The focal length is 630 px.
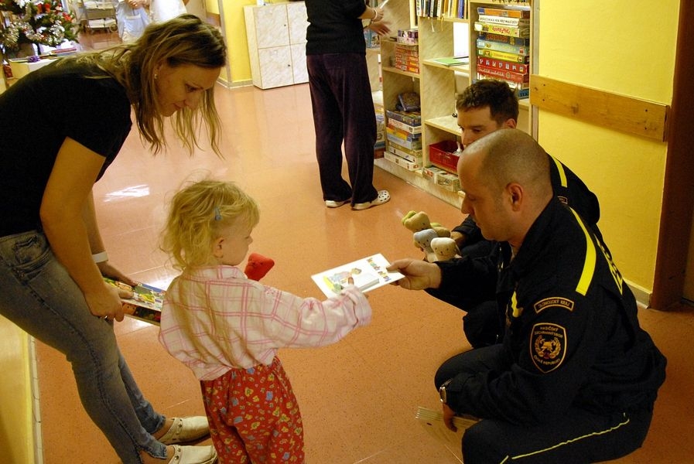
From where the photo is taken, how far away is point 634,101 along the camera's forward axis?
2699mm

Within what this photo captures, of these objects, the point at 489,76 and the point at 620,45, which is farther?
the point at 489,76

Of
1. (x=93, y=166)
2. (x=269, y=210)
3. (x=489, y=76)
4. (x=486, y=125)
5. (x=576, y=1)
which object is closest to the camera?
(x=93, y=166)

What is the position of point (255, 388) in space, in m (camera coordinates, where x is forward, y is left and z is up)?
(1.68, 0.24, -0.42)

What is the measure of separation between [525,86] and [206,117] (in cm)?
223

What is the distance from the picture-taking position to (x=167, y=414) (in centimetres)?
254

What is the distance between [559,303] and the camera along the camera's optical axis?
1472 millimetres

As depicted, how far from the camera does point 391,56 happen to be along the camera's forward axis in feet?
15.8

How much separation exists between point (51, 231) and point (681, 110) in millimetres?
2377

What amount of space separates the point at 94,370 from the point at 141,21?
652 cm

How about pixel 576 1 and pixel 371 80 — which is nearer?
pixel 576 1

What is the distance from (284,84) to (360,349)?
6401 mm

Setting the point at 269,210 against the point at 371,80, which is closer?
the point at 269,210

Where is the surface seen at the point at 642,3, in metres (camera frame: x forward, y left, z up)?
(2.57, -1.20, 0.93)

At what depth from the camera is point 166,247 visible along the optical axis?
1.62 meters

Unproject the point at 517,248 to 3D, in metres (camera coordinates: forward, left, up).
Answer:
(1.69, -0.46, -0.04)

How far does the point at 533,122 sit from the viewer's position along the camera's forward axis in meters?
3.30

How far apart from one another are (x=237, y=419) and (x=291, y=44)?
7514 mm

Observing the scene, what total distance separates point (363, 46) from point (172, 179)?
2.11 metres

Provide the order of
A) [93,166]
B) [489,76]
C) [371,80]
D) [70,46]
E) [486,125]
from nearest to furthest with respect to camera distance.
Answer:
[93,166] → [486,125] → [489,76] → [371,80] → [70,46]

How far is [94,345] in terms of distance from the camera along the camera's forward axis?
5.95 feet

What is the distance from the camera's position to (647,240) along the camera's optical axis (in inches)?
113

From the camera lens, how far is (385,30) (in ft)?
14.9
